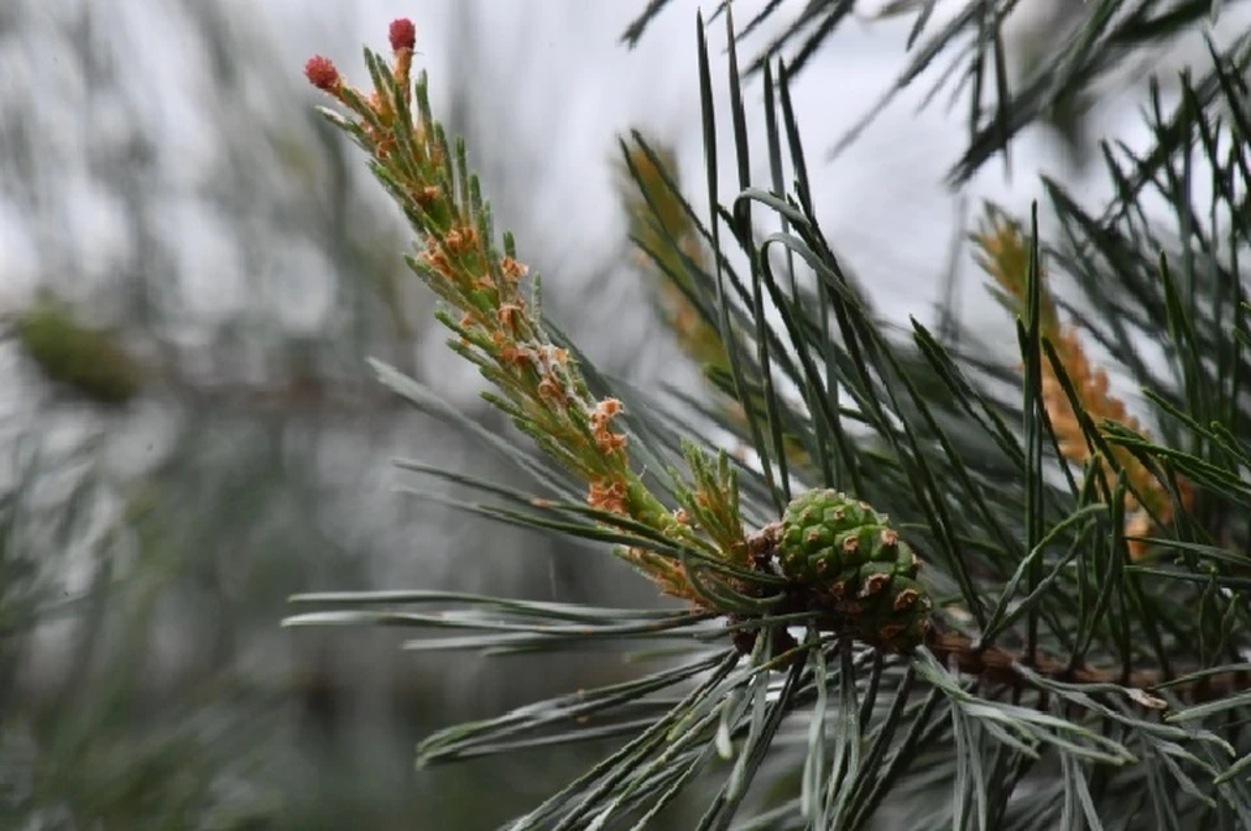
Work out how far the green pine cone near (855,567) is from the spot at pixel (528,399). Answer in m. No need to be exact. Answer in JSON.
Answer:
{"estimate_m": 0.05}
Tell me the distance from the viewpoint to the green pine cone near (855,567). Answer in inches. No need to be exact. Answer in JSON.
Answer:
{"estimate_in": 13}
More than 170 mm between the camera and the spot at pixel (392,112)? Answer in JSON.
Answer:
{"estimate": true}
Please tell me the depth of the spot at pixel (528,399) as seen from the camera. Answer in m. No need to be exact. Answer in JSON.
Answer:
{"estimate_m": 0.33}
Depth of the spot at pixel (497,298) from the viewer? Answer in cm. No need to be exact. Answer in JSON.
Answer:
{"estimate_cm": 33}
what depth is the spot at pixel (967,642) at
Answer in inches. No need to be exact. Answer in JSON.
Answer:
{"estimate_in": 14}
